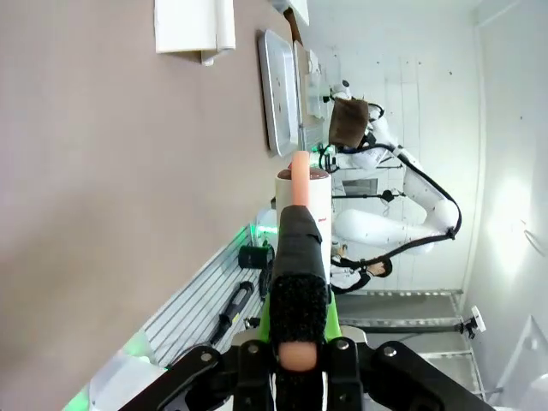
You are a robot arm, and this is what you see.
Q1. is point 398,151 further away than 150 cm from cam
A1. No

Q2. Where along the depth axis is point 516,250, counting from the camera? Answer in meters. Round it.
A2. Around 2.28 m

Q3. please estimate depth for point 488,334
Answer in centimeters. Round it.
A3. Around 262 cm

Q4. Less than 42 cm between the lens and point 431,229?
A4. No

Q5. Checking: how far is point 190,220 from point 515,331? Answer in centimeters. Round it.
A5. Around 301 cm

